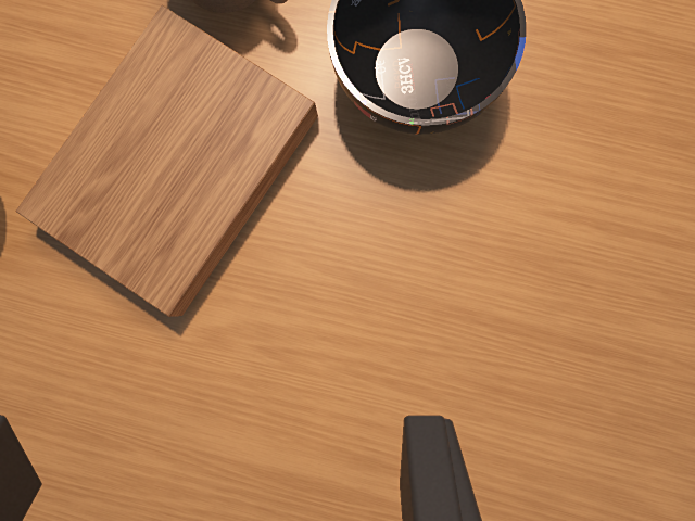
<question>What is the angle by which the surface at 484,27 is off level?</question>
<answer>58 degrees.</answer>
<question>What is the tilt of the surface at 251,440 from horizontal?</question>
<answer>0 degrees.</answer>
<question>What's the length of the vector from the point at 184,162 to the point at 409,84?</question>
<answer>190 mm.</answer>
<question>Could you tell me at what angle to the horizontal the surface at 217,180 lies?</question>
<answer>0 degrees.</answer>
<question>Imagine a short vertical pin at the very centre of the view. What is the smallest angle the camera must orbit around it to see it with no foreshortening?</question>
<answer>85 degrees.</answer>
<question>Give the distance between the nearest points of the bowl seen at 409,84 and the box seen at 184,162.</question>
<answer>24 mm.</answer>
